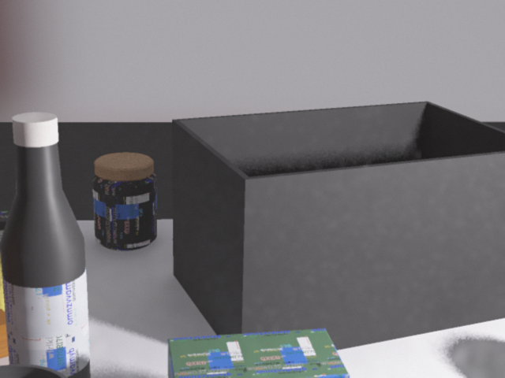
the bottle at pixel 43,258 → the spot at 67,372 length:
9.5 centimetres
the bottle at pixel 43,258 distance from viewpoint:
56.9 centimetres
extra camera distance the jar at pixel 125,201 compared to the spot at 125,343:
17.0 centimetres
